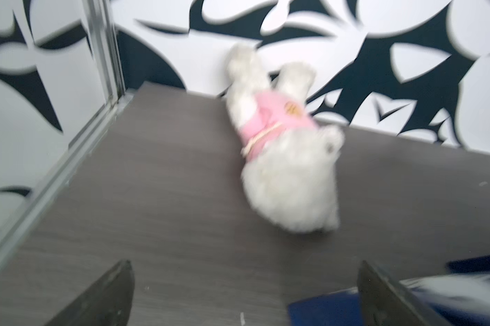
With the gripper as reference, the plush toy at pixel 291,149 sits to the right.
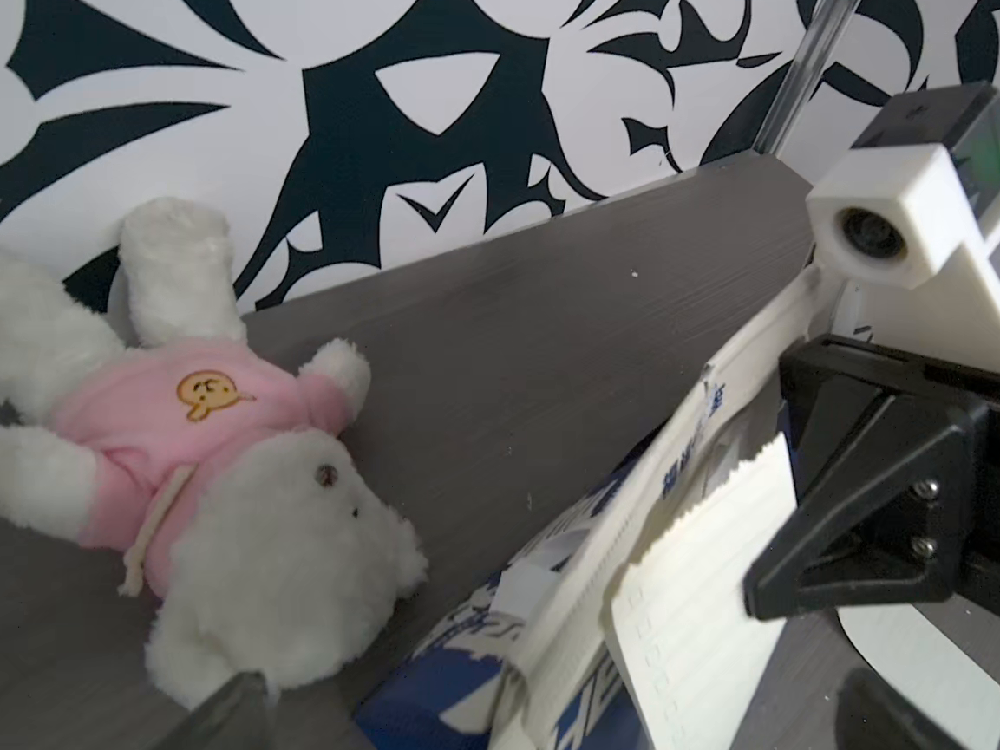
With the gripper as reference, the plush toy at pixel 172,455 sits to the left.
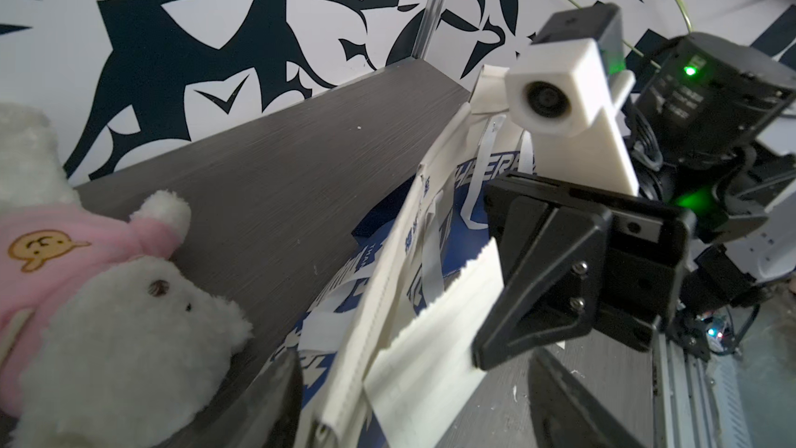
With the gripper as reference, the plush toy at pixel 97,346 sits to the left.
